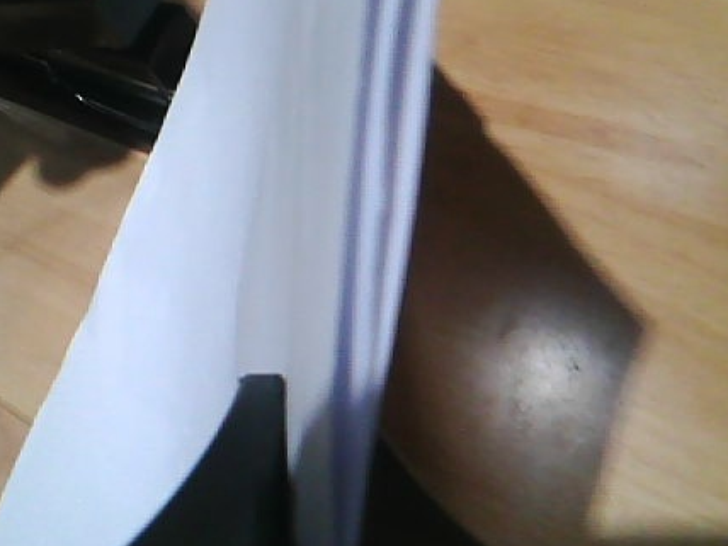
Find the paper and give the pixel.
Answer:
[293, 184]

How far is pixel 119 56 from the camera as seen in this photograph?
24.8 cm

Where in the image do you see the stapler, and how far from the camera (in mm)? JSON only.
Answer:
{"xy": [70, 12], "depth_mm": 224}

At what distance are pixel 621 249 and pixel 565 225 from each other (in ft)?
0.06

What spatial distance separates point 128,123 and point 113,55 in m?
0.05

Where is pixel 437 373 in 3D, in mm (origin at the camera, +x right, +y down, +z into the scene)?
(22, 30, 261)

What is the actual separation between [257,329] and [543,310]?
10.3 cm

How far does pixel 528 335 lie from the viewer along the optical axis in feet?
0.86

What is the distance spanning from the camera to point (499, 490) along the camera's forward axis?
245 mm

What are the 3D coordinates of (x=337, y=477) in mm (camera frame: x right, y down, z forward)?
(-3, 21, 89)

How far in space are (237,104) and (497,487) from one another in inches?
5.12

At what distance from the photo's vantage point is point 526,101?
0.29 meters

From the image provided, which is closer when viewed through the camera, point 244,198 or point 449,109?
point 244,198

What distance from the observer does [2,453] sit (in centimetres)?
27.0

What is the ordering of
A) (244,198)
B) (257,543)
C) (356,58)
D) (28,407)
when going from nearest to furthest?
(257,543) < (356,58) < (244,198) < (28,407)

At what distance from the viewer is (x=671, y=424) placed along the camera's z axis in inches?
9.80

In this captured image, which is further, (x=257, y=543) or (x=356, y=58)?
(x=356, y=58)

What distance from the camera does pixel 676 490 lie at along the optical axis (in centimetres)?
24.3

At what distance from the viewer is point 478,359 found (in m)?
0.26
